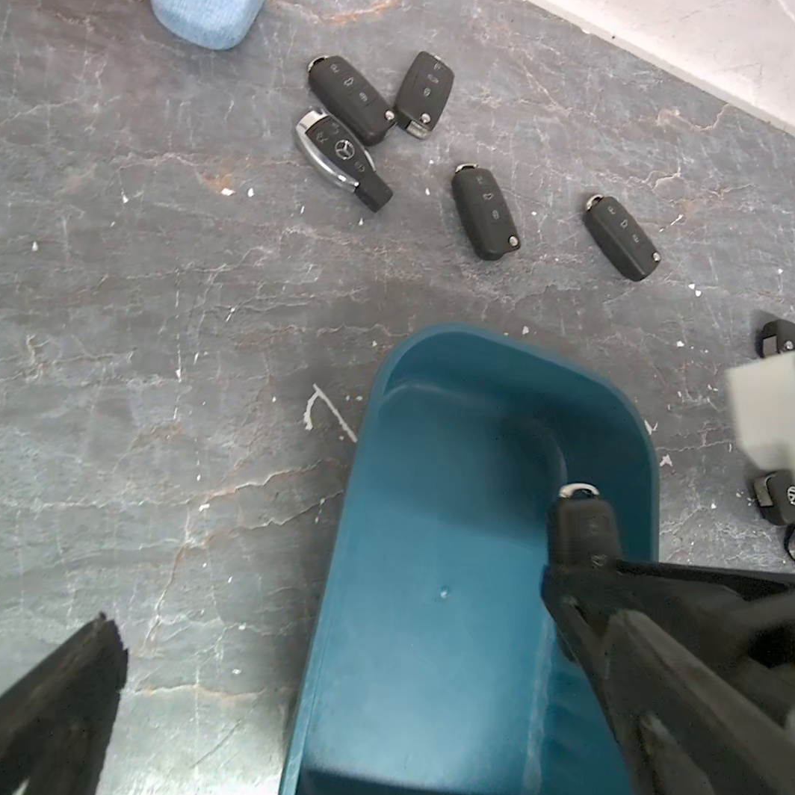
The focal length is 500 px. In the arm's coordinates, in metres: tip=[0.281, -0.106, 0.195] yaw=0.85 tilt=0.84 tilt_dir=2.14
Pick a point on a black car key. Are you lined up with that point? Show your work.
Black car key: pixel (343, 90)
Where the gripper would land if it went straight down: (259, 590)
Offset right in the picture ≈ 0.032 m
Offset up in the picture ≈ 0.293 m
Picture right, in the arm's axes = (cos(yaw), sin(yaw)) = (cos(0.85), sin(0.85)) = (0.660, 0.751)
Picture up, in the arm's axes = (-sin(yaw), cos(yaw)) = (-0.751, 0.660)
Move = offset right * picture right + offset up * picture up = 0.032 * (0.660, 0.751) + 0.293 * (-0.751, 0.660) = (-0.199, 0.217) m
Target = tip + move = (0.281, -0.106) + (-0.199, 0.217) = (0.082, 0.111) m
Length of the move = sqrt((-0.199)^2 + 0.217^2) = 0.294 m
Lined up (within 0.02 m)? 0.294 >= 0.02, so no
